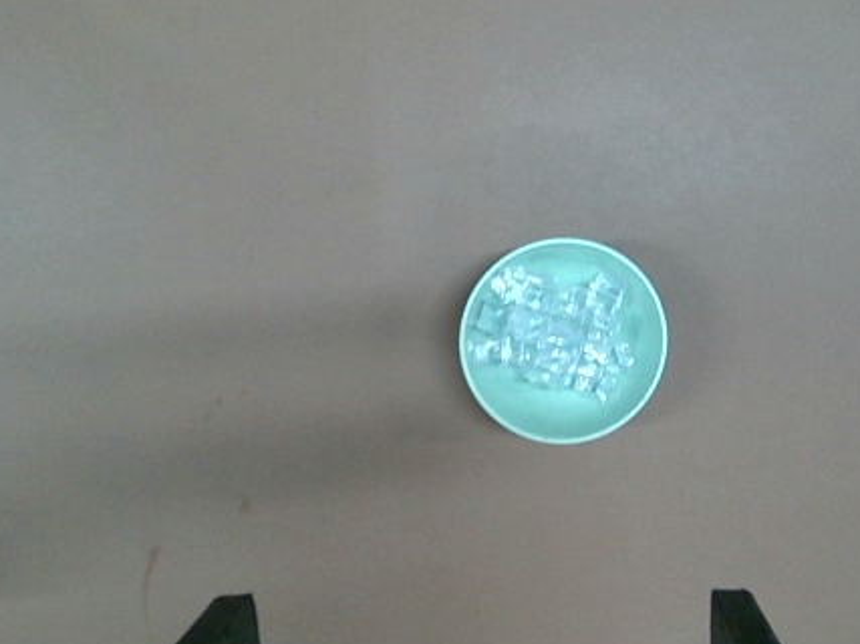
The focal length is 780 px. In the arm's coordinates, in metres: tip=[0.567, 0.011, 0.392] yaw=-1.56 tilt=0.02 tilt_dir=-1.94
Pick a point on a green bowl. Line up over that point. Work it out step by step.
Green bowl: at (542, 415)
Spot straight below the gripper: (506, 344)
Offset right in the picture ≈ 0.024 m
Offset up in the picture ≈ -0.048 m
Picture right, in the arm's axes = (cos(yaw), sin(yaw)) = (cos(-1.56), sin(-1.56)) = (0.011, -1.000)
Picture up, in the arm's axes = (-sin(yaw), cos(yaw)) = (1.000, 0.011)
Move = offset right × picture right + offset up × picture up = 0.024 × (0.011, -1.000) + (-0.048) × (1.000, 0.011) = (-0.048, -0.025) m
Target = tip + move = (0.567, 0.011) + (-0.048, -0.025) = (0.519, -0.014) m
Distance to move = √((-0.048)² + (-0.025)²) = 0.054 m
Already lined up (within 0.02 m)? 0.054 ≥ 0.02, so no
